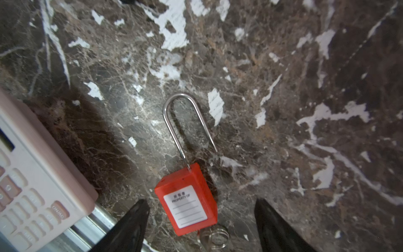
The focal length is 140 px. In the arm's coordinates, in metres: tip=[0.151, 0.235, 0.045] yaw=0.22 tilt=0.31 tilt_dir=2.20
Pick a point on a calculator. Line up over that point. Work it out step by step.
Calculator: at (32, 185)
Spot straight below the gripper: (202, 189)
Offset right in the image ≈ -0.148 m
Offset up in the image ≈ -0.003 m
Image right, in the arm's axes = (cos(yaw), sin(yaw)) = (cos(0.22), sin(0.22)) = (0.976, 0.218)
Image up, in the arm's axes = (-sin(yaw), cos(yaw)) = (-0.218, 0.976)
Move = offset right × image right + offset up × image up = -0.148 × (0.976, 0.218) + (-0.003) × (-0.218, 0.976) = (-0.144, -0.035) m
Target = tip + move = (0.151, 0.235) + (-0.144, -0.035) = (0.007, 0.200) m
Distance to move = √((-0.144)² + (-0.035)²) = 0.148 m
Lined up to begin with (within 0.02 m)? 0.148 ≥ 0.02, so no
